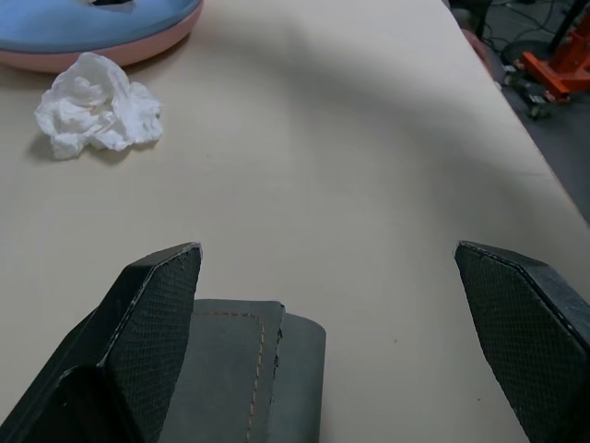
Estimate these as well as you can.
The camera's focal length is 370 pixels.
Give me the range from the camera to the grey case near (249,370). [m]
Approximately 0.111 metres.
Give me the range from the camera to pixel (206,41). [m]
Approximately 0.308 metres.
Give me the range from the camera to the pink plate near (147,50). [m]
Approximately 0.268 metres.
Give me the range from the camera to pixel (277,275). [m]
Approximately 0.168 metres.
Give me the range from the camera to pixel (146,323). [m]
Approximately 0.068 metres.
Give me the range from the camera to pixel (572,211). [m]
Approximately 0.201 metres.
